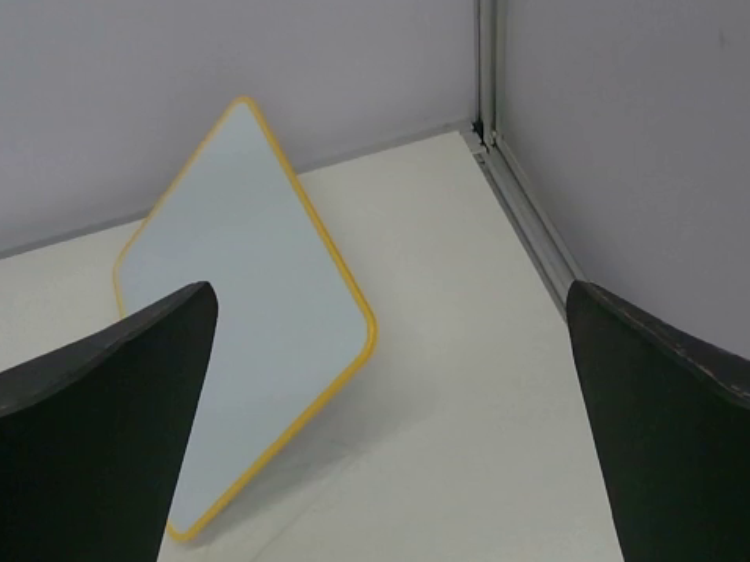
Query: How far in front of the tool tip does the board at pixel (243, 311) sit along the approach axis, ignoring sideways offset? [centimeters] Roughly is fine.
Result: 20
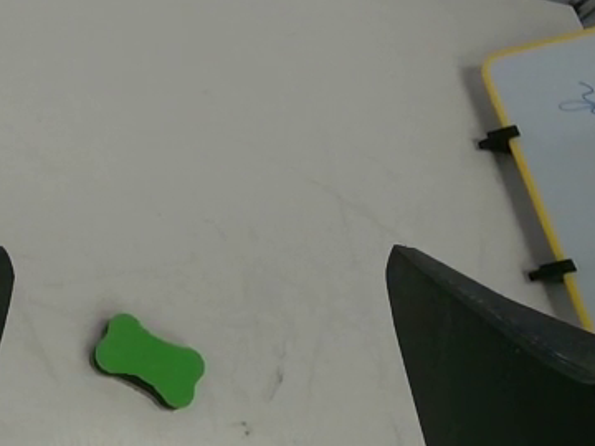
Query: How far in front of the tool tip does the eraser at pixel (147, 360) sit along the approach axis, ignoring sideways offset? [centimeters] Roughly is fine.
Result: 10
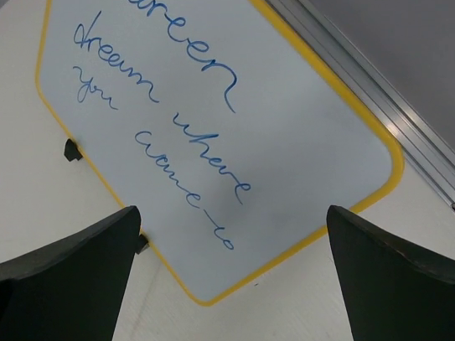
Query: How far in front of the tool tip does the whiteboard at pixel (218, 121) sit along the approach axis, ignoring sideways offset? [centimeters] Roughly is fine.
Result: 12
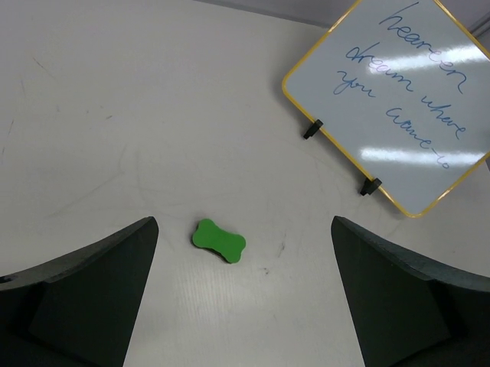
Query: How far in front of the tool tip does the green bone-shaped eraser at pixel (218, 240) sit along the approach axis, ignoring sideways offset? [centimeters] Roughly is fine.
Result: 12
